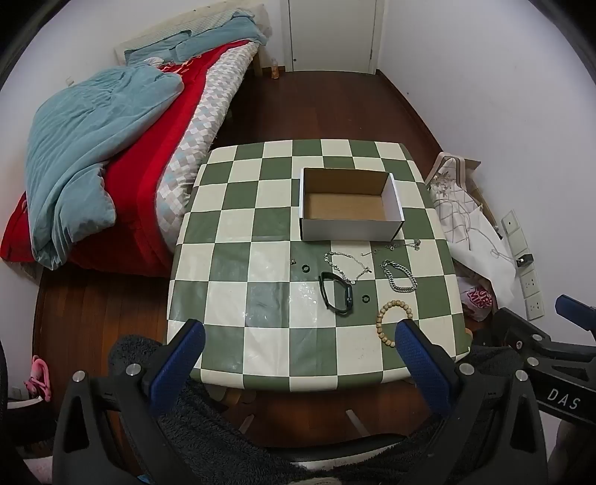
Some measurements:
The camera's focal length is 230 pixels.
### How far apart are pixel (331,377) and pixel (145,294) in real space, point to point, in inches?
36.8 inches

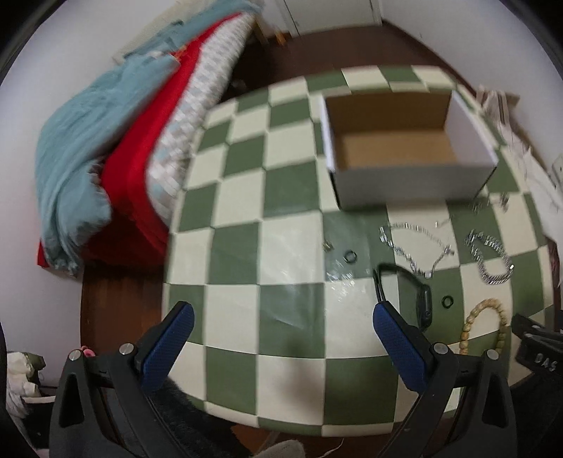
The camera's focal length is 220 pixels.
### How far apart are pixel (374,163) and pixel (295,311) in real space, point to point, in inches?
7.9 inches

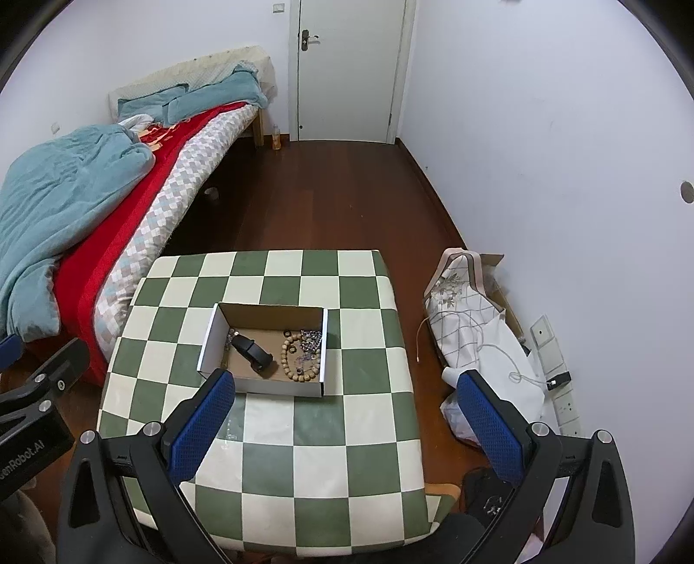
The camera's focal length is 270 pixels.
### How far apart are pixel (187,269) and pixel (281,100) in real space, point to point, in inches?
77.9 inches

